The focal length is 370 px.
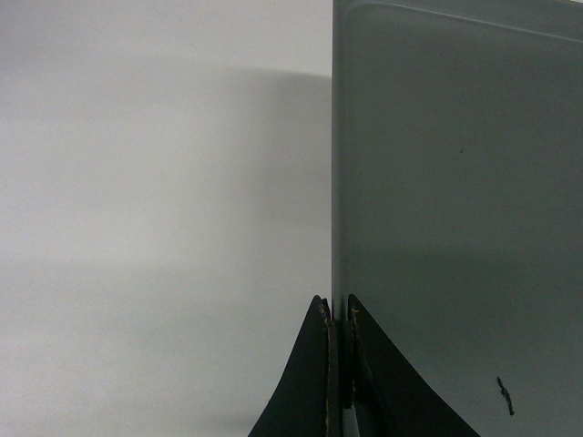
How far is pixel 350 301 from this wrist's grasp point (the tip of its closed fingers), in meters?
0.010

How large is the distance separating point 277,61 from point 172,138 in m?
0.108

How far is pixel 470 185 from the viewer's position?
0.132 m

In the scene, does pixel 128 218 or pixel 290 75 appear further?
pixel 290 75

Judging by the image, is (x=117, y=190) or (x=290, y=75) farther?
(x=290, y=75)

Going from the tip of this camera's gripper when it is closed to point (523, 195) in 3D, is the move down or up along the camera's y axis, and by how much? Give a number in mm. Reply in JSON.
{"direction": "up", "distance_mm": 33}

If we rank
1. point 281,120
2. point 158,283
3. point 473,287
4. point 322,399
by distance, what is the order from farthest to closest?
point 281,120 → point 158,283 → point 473,287 → point 322,399

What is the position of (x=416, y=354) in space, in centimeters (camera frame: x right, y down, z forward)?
(3.4, 3.8, 10.6)

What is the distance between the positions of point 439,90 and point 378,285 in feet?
0.305

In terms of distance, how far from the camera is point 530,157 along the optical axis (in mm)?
147

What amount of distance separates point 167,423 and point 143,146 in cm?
17.1

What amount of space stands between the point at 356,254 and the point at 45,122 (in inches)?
9.45

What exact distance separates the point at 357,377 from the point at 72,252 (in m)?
0.195

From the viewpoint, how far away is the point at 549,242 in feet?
0.436

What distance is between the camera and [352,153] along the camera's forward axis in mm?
135

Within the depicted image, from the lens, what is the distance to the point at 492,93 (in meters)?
0.162

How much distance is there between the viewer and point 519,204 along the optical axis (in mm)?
134

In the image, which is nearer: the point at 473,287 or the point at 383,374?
the point at 383,374

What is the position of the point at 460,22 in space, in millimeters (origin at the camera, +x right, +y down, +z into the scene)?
(80, -101, 183)

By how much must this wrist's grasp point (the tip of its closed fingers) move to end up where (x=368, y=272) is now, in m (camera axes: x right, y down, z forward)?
(0.013, -0.007, 0.015)

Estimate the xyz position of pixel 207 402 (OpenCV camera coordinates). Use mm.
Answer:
(-48, 93, 187)

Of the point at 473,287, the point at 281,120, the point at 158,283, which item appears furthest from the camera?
the point at 281,120

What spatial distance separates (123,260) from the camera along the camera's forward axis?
0.214 m

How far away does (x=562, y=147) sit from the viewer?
0.159 metres

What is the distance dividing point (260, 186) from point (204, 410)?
5.37 inches

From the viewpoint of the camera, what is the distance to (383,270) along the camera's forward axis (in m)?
0.116

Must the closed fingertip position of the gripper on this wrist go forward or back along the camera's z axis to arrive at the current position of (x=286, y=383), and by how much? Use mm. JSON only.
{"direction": "back", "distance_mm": 32}
